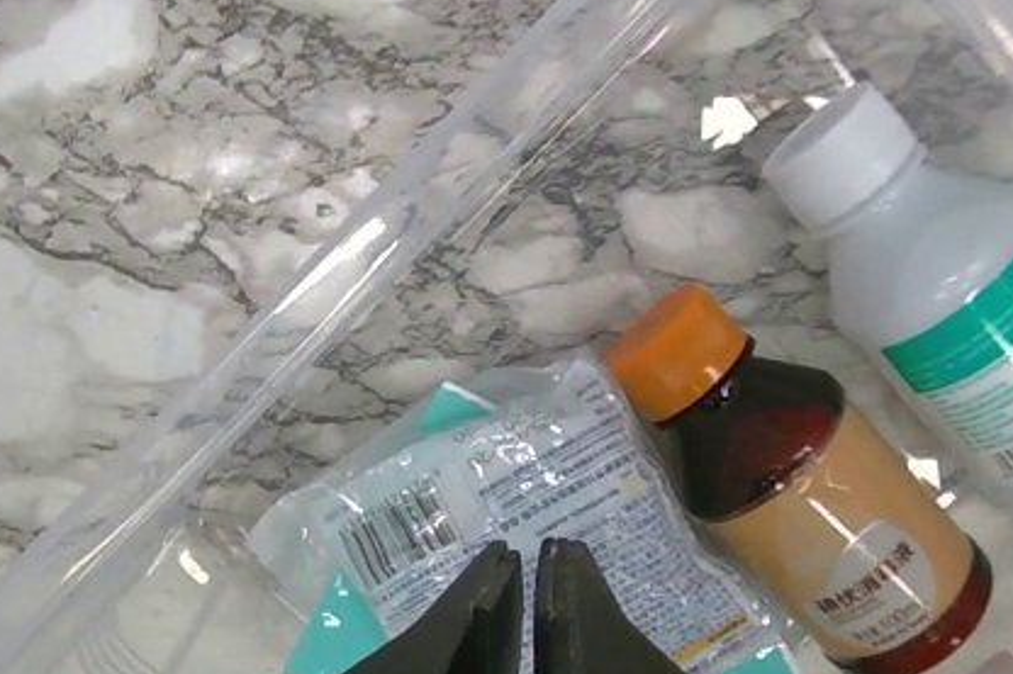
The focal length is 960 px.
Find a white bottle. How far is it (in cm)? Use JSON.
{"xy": [943, 283], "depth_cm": 19.4}
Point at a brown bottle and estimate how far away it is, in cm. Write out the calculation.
Location: (792, 475)
Opposite edges: (731, 546), (866, 419)
Apparent span = √((866 − 731)² + (546 − 419)²) = 185 px
Real span ≈ 4.0 cm
Distance = focal length × real span ÷ apparent span = 960 × 4.0 ÷ 185 = 20.8 cm
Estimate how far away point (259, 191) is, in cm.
21.8
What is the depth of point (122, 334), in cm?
22.4
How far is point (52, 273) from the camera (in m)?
0.22
